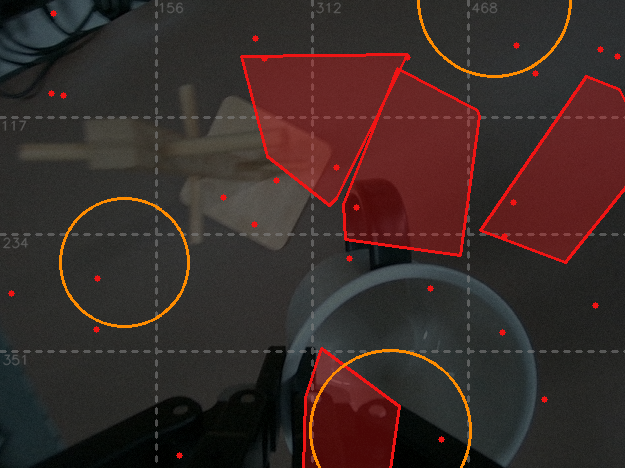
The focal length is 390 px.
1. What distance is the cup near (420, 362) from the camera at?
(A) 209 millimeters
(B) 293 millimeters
A
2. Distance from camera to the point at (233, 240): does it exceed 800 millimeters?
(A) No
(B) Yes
A
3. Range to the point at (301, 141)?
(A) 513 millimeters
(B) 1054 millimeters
A
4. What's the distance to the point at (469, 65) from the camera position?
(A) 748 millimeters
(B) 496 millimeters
B
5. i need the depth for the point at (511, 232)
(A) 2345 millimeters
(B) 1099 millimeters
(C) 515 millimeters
C
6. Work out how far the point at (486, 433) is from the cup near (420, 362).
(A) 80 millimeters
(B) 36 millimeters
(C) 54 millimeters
C
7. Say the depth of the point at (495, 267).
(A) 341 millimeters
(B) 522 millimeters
B
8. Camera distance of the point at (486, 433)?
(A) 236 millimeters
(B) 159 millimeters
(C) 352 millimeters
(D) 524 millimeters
B
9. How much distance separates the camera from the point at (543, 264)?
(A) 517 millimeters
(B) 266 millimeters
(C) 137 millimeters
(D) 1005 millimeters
A
